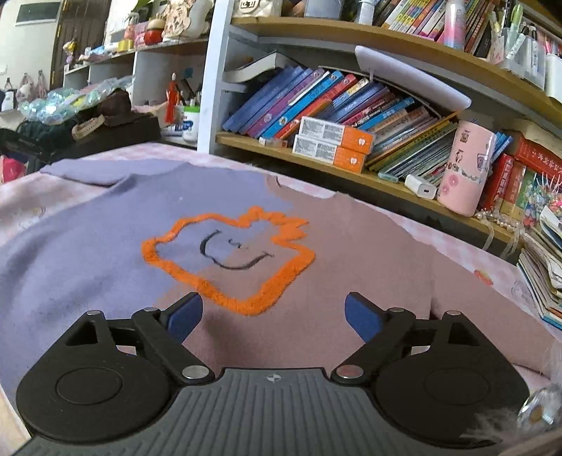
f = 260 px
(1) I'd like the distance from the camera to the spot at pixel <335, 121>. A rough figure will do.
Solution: 51 cm.
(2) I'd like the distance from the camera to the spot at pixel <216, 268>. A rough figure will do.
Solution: 22 cm.
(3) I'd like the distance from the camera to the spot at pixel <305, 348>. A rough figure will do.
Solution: 16 cm.
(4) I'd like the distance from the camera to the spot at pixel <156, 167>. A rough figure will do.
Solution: 42 cm.
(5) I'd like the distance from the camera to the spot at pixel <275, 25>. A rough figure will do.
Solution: 42 cm.
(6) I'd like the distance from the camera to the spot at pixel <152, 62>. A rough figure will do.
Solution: 72 cm.
